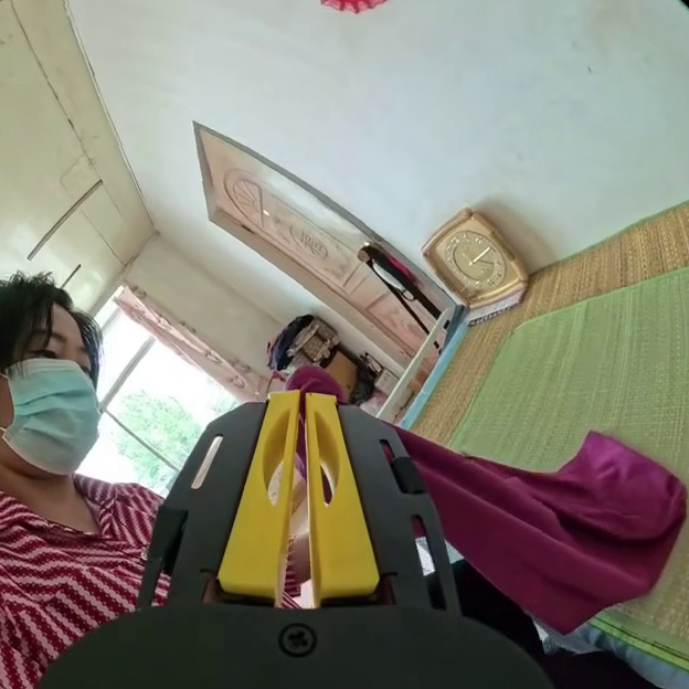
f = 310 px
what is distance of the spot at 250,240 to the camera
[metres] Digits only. 2.316
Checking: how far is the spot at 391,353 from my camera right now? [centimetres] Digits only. 247.1
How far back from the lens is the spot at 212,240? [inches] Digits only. 101.9
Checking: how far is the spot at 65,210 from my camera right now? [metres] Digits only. 1.653
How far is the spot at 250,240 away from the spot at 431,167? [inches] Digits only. 65.3
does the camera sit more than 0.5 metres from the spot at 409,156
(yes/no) yes
